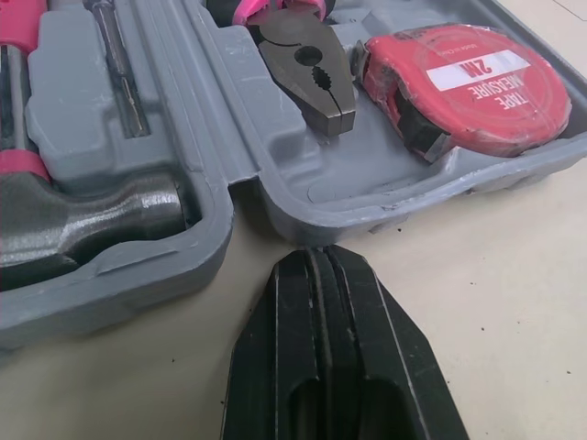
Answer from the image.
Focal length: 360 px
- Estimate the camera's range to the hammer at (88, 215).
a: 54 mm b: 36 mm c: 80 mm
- c
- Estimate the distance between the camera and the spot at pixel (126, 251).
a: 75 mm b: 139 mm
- a
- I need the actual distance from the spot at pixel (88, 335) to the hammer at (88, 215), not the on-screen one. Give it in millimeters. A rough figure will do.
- 28 mm.
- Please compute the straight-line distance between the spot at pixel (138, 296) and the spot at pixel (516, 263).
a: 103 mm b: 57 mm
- a
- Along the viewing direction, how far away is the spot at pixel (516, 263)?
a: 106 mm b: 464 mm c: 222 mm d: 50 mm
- a
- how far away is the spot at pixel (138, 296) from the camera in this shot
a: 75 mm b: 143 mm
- a
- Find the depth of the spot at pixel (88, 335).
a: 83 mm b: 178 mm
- a
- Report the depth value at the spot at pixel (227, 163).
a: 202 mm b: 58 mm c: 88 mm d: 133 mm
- c
